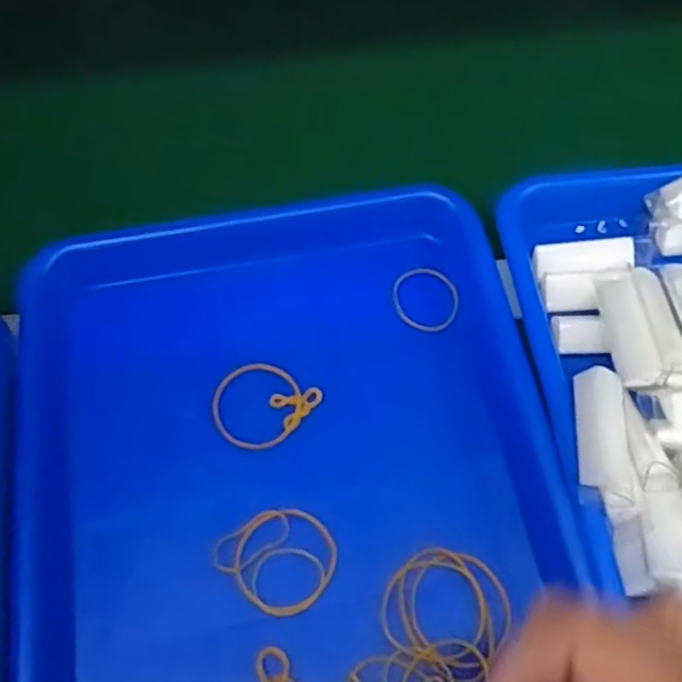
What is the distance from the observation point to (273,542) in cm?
35.3

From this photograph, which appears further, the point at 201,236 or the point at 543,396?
the point at 201,236

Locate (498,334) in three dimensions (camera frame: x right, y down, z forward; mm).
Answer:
(84, -4, 387)

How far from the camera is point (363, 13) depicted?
0.703m

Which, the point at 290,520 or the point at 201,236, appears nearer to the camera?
the point at 290,520

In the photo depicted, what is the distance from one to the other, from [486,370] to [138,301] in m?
0.191

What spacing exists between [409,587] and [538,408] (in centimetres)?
10.5

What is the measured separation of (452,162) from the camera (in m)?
0.771

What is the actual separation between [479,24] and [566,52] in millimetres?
95

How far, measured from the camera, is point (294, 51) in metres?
0.690

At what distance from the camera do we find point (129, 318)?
0.399m

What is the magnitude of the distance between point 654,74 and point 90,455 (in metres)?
0.666

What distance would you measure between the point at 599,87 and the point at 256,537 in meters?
0.616

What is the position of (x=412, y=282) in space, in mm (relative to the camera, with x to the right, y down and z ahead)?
(41, -34, 415)

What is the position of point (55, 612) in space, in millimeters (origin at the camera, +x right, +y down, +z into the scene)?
(-124, 117, 328)

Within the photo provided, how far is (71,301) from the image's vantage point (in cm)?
39.2

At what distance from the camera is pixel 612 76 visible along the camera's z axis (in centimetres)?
74.4

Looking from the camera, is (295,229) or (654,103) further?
(654,103)

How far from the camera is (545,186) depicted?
1.352ft

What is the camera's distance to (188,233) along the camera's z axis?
419mm

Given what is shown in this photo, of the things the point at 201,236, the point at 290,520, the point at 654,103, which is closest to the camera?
the point at 290,520

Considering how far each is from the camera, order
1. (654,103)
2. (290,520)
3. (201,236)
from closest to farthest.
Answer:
(290,520), (201,236), (654,103)

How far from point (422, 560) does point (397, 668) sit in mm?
48
